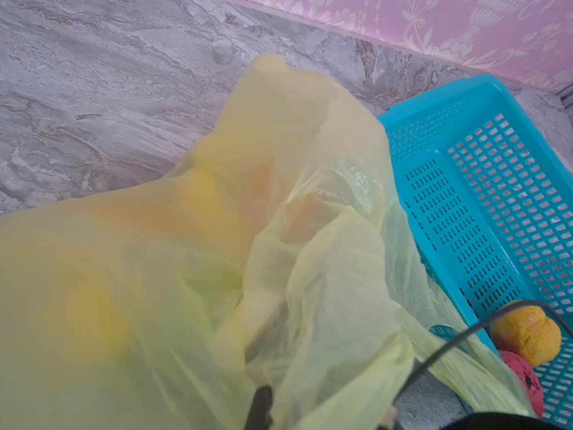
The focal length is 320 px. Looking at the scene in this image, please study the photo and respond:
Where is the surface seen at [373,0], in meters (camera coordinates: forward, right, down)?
(0.501, 0.131, -0.305)

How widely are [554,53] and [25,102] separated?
0.830 meters

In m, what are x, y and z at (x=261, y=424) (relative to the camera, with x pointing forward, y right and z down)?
(0.076, -0.006, 0.047)

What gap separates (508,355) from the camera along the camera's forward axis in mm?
340

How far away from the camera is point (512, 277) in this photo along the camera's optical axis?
0.457m

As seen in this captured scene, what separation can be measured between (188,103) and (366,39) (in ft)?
1.058

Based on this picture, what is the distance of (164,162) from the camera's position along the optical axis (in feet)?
1.109

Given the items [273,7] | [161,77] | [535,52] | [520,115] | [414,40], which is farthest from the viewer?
[535,52]

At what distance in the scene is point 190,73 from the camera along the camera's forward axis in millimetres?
388

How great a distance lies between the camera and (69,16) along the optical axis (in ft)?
1.173

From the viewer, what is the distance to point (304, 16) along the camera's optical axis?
0.514 meters

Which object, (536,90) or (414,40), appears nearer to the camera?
(414,40)

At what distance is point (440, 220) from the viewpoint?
446 mm

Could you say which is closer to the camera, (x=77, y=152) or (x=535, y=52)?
(x=77, y=152)

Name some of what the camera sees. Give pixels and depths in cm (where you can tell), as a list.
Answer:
- orange fruit [526, 335]: 35.9 cm
- loose twisted handle strip [485, 388]

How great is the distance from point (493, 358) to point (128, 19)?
50.6 cm

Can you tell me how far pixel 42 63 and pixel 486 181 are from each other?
1.824 ft

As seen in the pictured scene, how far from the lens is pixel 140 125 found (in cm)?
34.2
